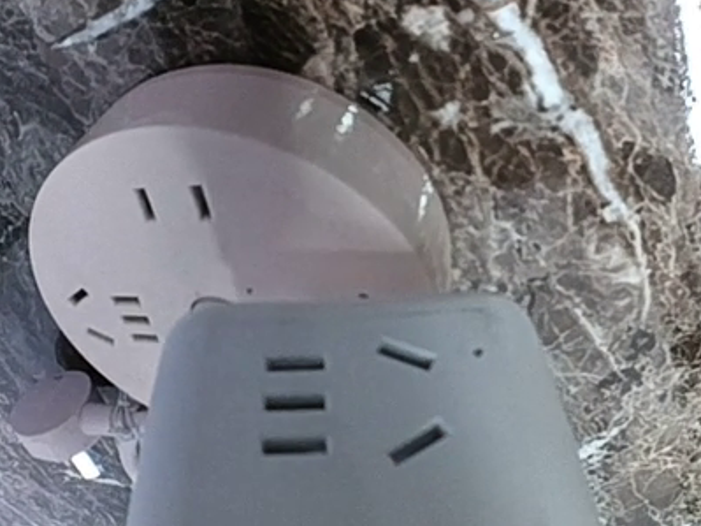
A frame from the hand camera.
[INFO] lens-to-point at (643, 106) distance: 11.3 cm.
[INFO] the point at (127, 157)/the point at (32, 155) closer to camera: The point at (127, 157).
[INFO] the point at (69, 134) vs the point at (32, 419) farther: The point at (32, 419).
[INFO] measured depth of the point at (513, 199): 13.4 cm.
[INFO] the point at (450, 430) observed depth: 6.9 cm.
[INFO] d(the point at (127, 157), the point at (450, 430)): 7.7 cm.
